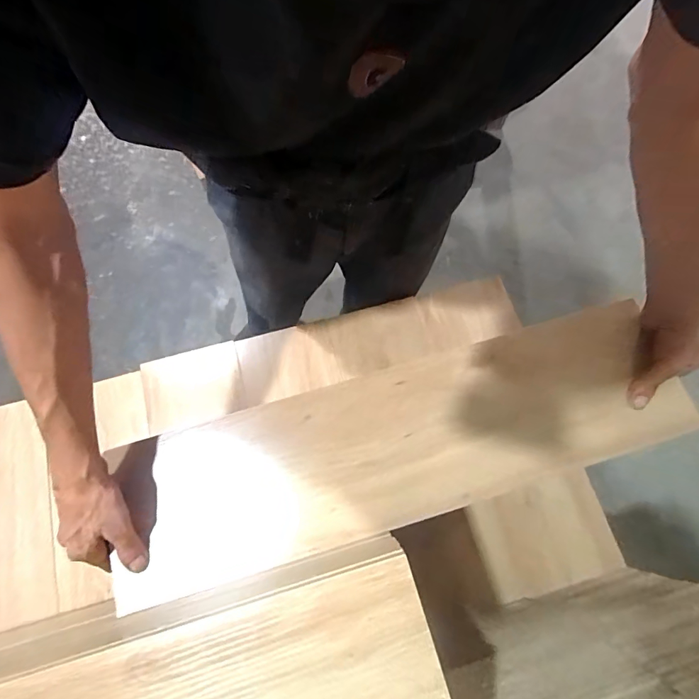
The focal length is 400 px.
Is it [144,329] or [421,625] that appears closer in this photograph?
[421,625]

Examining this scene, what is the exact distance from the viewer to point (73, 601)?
0.604m

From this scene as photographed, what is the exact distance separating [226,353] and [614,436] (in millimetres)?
610

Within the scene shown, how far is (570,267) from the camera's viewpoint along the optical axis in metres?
1.256

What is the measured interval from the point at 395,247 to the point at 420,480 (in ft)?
1.114

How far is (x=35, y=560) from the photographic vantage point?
0.622 meters

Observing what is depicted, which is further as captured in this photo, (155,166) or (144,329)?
(155,166)

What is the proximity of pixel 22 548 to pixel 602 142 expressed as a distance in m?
1.741

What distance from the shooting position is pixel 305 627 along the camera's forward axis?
0.982 feet

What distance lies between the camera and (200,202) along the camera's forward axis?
147.2 centimetres

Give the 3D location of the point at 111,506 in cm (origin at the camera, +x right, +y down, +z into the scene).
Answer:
(-23.7, 15.6, 38.7)

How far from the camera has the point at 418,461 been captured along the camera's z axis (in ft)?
1.503

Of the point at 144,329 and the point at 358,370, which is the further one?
the point at 144,329

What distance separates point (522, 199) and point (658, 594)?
47.93 inches

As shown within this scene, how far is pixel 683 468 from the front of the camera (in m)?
1.259

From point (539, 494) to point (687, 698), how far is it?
34.6 cm

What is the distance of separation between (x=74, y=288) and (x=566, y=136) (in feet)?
4.962

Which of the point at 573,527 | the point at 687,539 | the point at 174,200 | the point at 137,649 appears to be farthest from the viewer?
the point at 174,200

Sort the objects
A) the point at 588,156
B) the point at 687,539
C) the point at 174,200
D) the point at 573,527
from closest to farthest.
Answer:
the point at 573,527
the point at 687,539
the point at 588,156
the point at 174,200

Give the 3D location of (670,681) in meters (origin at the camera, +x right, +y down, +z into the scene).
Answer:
(0.284, 0.295, 0.365)

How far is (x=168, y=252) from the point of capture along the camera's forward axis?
1452mm

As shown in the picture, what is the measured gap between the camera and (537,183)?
1382mm

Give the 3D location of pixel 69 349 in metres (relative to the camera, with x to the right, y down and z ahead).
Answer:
(-0.252, 0.000, 0.351)
